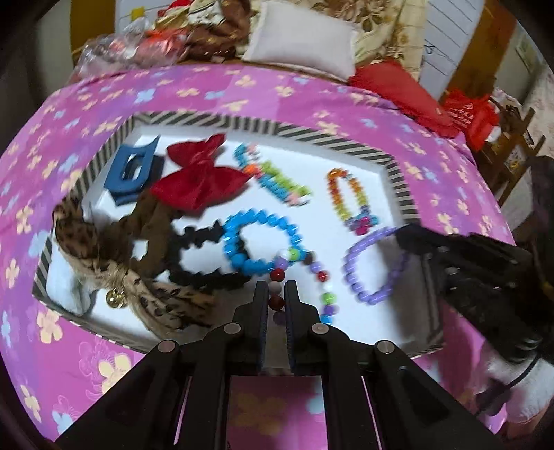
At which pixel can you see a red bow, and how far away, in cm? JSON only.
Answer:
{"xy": [199, 180], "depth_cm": 16.1}

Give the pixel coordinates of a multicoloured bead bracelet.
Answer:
[321, 275]

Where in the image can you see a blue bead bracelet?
(258, 238)

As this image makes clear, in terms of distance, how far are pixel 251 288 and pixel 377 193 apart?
7.20 inches

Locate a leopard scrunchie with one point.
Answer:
(90, 238)

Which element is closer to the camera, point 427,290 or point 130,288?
point 130,288

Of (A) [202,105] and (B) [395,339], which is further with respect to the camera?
(A) [202,105]

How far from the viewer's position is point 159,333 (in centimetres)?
11.1

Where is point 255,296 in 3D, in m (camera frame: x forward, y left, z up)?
(0.106, 0.011, -0.033)

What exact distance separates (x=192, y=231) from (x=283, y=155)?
0.14 metres

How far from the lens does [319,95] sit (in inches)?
13.21

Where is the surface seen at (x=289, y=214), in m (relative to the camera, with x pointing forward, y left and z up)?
(0.191, -0.011, 0.017)

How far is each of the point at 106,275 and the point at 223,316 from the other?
87 mm

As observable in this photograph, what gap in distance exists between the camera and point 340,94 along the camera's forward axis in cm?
34.3

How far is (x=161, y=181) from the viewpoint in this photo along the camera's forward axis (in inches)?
5.95

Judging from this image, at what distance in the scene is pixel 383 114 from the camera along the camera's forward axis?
404mm

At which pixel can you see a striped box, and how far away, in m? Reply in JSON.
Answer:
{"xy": [311, 133], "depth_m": 0.215}

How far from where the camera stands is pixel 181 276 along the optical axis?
0.13 metres

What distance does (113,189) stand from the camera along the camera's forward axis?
0.456 ft

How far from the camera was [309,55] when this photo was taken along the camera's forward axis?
1.731 ft

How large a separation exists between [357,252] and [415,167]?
245 mm

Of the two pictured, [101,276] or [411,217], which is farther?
[411,217]

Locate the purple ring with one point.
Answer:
(348, 277)
